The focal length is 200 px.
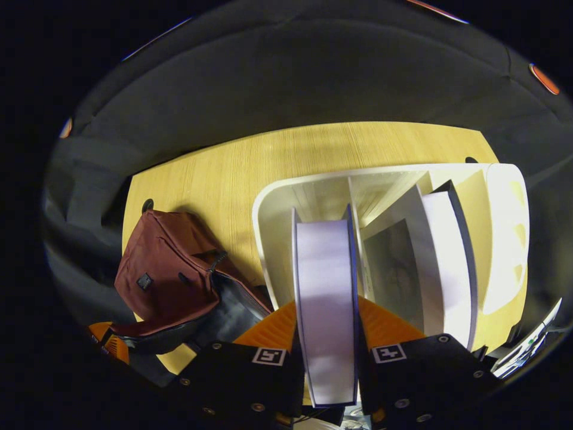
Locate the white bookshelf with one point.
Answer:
(506, 239)

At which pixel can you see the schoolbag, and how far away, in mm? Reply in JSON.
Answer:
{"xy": [171, 269], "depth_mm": 266}

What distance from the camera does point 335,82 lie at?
20.6cm

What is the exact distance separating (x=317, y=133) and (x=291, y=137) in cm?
5.6

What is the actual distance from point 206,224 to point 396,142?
0.448m

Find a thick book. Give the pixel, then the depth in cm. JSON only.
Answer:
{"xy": [326, 256], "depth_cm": 12.3}

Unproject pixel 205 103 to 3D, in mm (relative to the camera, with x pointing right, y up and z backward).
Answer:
(-135, 192, -229)

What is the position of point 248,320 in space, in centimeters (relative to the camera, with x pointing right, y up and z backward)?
(-7.0, -19.1, -26.5)

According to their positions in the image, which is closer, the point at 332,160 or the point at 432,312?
the point at 432,312

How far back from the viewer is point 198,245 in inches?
11.34

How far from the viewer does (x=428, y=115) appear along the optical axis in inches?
11.13

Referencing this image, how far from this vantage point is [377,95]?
233 mm

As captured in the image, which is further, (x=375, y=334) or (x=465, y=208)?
(x=465, y=208)

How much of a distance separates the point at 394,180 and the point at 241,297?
28.0 cm

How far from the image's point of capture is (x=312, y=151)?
0.368 meters

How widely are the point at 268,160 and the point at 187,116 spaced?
19.9cm

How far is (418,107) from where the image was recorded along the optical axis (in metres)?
0.253

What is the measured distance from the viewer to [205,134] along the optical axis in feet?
1.111

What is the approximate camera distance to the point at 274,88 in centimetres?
21.7

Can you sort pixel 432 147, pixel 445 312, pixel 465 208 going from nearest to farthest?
pixel 445 312
pixel 465 208
pixel 432 147
